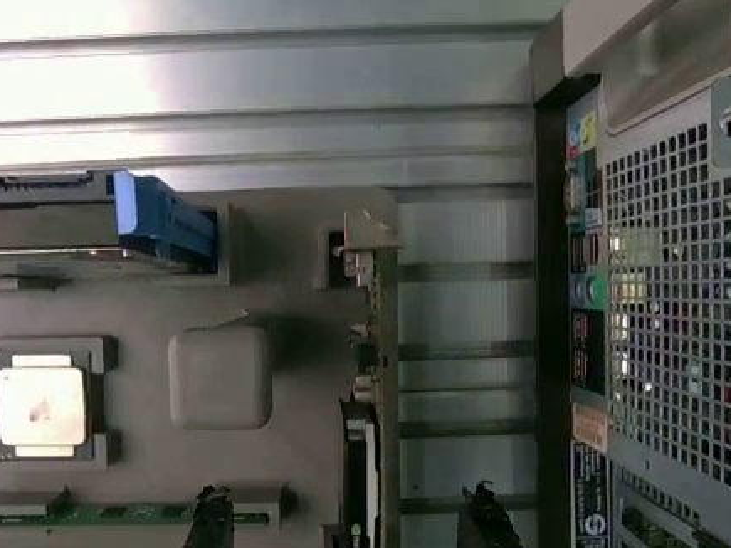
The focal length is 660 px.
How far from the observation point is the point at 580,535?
323mm

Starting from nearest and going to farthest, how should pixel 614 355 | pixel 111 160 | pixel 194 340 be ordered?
pixel 194 340
pixel 614 355
pixel 111 160

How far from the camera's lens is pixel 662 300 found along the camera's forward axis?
240 millimetres

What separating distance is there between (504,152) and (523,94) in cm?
3.0

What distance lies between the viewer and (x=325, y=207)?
329 millimetres

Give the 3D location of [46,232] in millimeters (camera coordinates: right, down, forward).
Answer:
(-86, -11, 174)

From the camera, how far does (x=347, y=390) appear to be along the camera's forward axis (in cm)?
32.6

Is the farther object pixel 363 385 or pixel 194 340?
pixel 363 385

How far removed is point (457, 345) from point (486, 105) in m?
0.121

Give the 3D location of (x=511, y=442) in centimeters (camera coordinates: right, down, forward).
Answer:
(7.4, 8.6, 33.7)

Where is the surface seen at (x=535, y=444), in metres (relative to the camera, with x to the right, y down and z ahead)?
(0.086, 0.087, 0.337)

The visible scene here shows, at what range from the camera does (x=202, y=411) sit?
0.185 m

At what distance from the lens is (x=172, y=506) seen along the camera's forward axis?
314 millimetres

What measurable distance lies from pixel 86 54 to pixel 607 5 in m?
0.242

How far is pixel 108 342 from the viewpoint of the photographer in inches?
12.49

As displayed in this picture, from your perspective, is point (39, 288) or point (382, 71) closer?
point (39, 288)

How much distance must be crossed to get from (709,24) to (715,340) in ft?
0.330

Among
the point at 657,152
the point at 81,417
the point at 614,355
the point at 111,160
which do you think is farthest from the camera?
the point at 111,160

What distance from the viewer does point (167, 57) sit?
0.332 meters

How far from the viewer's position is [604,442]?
28.8cm

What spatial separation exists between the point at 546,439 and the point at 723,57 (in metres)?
0.188

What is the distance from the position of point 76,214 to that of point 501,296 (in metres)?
0.221

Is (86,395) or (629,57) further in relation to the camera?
(86,395)
